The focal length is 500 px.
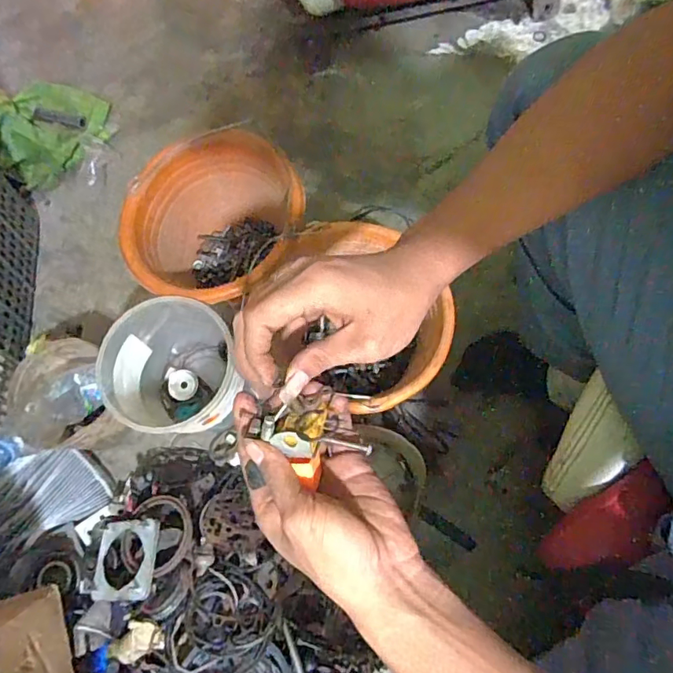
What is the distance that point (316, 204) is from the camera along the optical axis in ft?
2.76

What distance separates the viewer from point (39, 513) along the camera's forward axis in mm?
695

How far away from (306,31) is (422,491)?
0.85m

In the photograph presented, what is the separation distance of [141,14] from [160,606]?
1.07 m

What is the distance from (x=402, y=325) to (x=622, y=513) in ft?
1.11

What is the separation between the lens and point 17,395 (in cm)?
65.3

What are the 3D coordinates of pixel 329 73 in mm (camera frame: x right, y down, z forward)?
(-12, -490, 927)

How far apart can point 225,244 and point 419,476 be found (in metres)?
0.47

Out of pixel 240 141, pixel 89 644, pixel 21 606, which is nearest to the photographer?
pixel 21 606

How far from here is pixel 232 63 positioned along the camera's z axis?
0.95m

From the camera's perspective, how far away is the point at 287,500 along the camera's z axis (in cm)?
30.3

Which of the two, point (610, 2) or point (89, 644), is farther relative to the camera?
point (610, 2)

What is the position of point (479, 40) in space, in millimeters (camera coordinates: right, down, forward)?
(267, -552, 927)

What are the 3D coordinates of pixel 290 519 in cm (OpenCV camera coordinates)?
(-2.7, 10.9, 29.6)

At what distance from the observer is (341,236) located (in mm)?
660

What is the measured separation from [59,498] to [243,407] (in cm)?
51.8

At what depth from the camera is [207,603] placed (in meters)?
0.58

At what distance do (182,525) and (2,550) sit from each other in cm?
27.0

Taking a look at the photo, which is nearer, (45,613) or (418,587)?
(418,587)

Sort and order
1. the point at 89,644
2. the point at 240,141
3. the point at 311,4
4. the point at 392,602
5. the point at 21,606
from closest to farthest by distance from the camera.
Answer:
the point at 392,602 < the point at 21,606 < the point at 89,644 < the point at 240,141 < the point at 311,4

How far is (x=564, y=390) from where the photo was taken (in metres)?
0.67

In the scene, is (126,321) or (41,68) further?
(41,68)

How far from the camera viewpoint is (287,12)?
3.103ft
